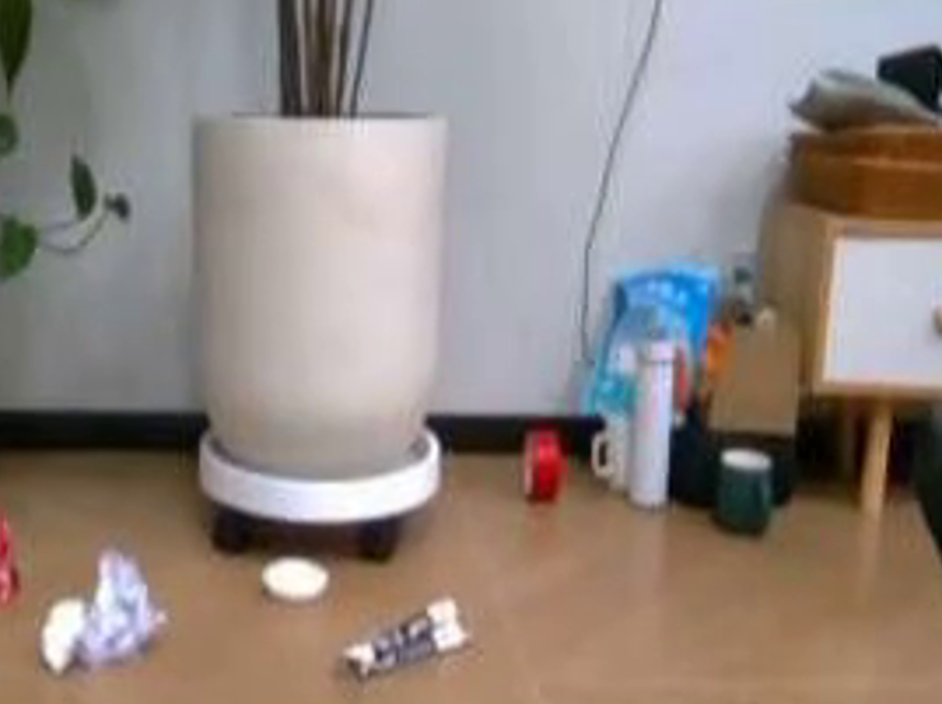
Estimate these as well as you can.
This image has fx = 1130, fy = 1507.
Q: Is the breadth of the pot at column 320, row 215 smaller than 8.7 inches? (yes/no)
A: no
